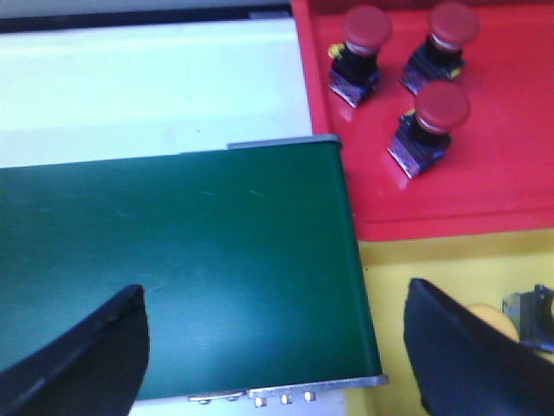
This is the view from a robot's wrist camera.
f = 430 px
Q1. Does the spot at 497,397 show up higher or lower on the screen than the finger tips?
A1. Lower

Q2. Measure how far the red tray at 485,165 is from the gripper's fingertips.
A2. About 31.0cm

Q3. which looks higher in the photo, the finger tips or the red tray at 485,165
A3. The red tray at 485,165

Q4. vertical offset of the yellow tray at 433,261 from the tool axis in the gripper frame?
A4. Down by 9.1cm

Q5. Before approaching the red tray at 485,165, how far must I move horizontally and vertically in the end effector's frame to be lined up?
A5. Right by 17.4cm; down by 3.2cm

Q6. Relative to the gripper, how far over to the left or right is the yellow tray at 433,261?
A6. Right by 11.9cm

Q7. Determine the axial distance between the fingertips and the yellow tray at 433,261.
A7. About 19.7cm

